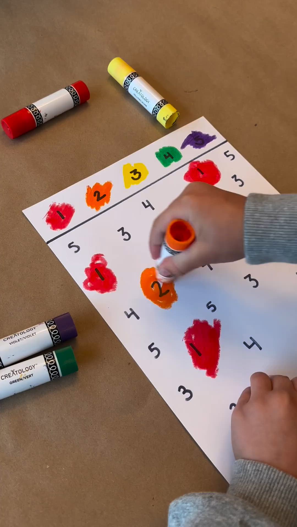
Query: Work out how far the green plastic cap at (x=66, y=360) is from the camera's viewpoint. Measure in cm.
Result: 56.5 cm.
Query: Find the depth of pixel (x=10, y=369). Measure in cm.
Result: 55.9 cm.
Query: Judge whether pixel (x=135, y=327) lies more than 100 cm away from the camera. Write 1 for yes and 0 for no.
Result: 0
